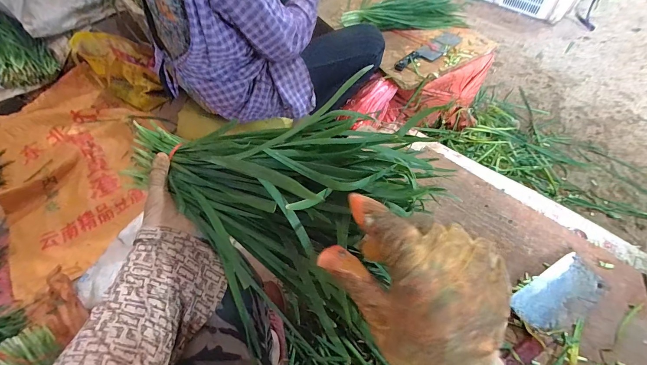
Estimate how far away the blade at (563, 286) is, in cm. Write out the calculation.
Edges: (527, 324), (593, 270)
True size ≈ 14.5 cm
Size in pixels = sqrt((593 - 527)^2 + (324 - 270)^2) = 85 px
Focal length ≈ 300 px
Depth = focal length * true size / size in pixels = 300 * 14.5 / 85 = 51.2 cm
